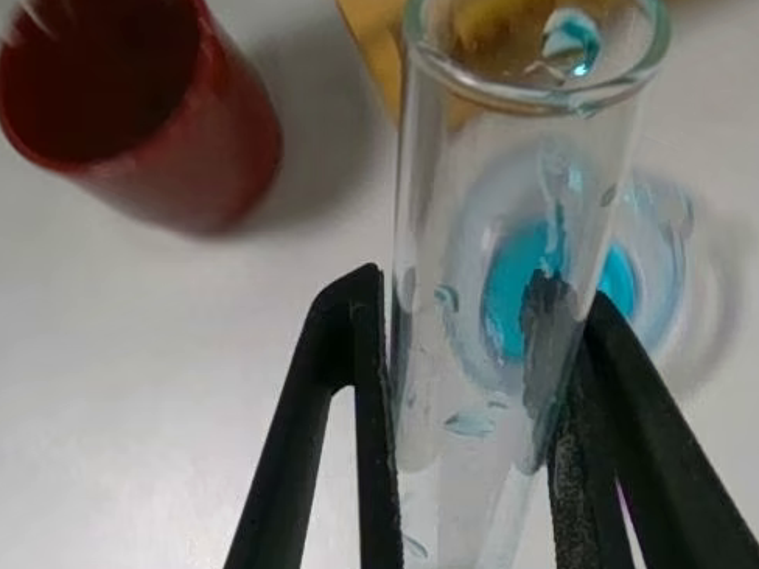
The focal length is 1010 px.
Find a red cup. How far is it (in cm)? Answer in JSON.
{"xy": [131, 97], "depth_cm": 38.8}
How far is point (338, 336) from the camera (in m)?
0.119
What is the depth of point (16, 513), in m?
0.413
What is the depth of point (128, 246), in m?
0.424
